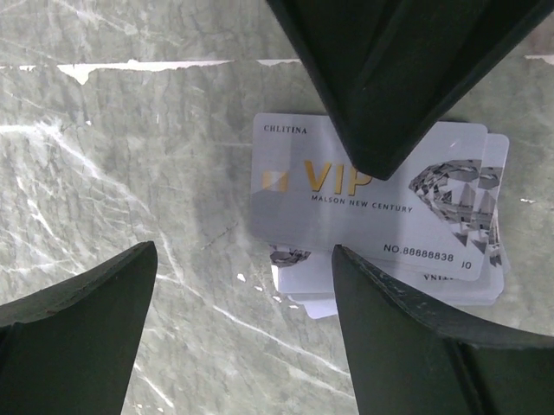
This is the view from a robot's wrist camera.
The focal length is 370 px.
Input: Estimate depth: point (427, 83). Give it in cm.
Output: 9.8 cm
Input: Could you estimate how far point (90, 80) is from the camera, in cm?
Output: 19.0 cm
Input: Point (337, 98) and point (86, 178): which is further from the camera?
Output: point (86, 178)
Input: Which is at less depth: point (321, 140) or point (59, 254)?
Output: point (321, 140)
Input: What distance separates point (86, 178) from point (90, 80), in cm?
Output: 5.3 cm
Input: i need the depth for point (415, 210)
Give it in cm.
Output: 14.3 cm
